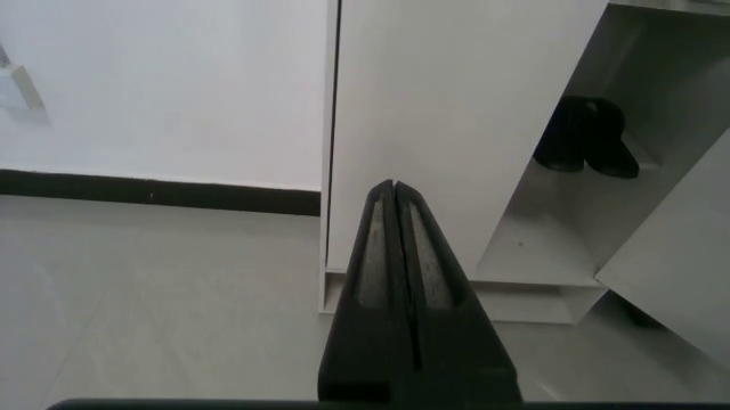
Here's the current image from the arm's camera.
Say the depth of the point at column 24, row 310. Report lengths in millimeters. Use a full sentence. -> Seen from the camera, the point at column 24, row 310 lies at a depth of 641 mm.
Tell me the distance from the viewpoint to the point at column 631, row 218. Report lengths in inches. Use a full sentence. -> In camera coordinates, the point at column 631, row 218 has a depth of 22.9 in.
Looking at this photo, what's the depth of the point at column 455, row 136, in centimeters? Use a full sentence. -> The depth of the point at column 455, row 136 is 41.0 cm.
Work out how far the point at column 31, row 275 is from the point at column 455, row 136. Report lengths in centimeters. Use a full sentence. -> distance from the point at column 31, row 275 to the point at column 455, row 136 is roughly 79.6 cm
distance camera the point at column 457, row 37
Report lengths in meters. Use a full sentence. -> Relative to the camera, the point at column 457, row 37 sits at a depth of 0.337 m.
